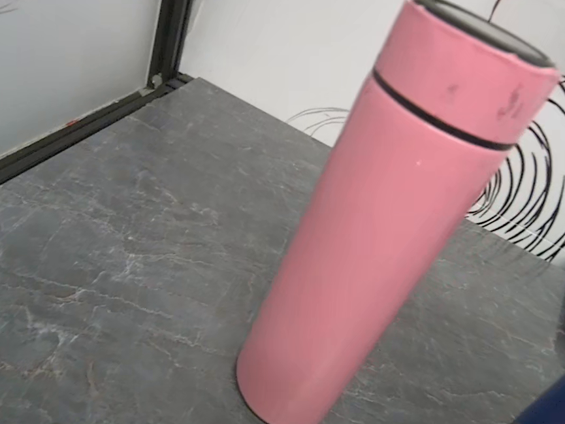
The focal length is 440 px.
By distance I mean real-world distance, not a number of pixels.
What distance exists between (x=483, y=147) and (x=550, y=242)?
514 millimetres

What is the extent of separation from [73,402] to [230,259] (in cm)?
14.7

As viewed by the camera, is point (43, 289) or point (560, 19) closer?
point (43, 289)

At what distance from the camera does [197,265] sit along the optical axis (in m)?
0.332

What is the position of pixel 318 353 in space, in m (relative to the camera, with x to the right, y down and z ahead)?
(0.018, 0.066, 0.223)

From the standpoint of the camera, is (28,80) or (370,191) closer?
(370,191)

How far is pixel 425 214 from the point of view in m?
0.173

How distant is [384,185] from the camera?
0.172 meters

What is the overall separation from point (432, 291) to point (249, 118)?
28.6cm

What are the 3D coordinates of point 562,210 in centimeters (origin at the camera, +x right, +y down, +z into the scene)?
(36.1, -0.3, 56.1)

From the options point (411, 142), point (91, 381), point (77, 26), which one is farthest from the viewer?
point (77, 26)

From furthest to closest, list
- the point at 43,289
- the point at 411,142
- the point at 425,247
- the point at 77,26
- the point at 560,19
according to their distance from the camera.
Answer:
the point at 560,19 → the point at 77,26 → the point at 43,289 → the point at 425,247 → the point at 411,142

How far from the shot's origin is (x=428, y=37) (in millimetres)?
147

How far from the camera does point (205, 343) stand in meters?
0.286

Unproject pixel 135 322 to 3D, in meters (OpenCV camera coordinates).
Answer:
(-0.092, 0.064, 0.279)

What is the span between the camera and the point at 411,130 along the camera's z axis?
0.159 meters

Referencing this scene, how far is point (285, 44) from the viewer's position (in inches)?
22.43

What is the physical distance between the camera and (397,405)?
305mm

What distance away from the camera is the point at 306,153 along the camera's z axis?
528 mm

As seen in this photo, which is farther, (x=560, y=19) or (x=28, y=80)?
(x=560, y=19)

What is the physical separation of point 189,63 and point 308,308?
48.7cm

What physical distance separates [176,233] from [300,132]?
270mm

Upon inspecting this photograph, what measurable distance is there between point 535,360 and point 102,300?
365mm
